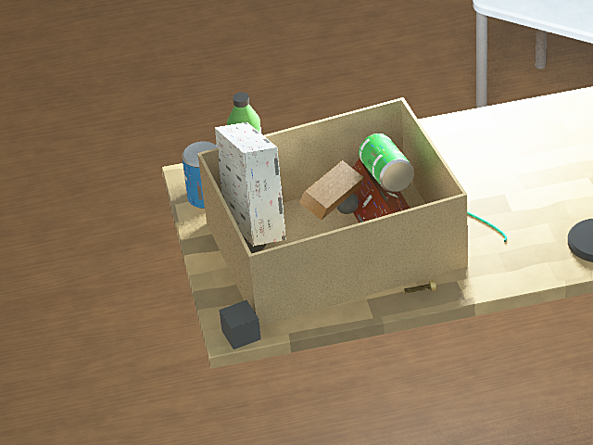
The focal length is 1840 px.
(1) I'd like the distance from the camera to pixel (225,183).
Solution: Roughly 333 centimetres.
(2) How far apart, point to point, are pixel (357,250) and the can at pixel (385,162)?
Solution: Roughly 19 centimetres.
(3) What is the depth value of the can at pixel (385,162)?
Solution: Roughly 328 centimetres.
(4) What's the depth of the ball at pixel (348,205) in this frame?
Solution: Roughly 334 centimetres.
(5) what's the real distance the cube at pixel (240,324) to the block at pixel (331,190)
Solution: Roughly 31 centimetres.
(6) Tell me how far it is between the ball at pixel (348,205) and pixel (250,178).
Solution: Roughly 24 centimetres.
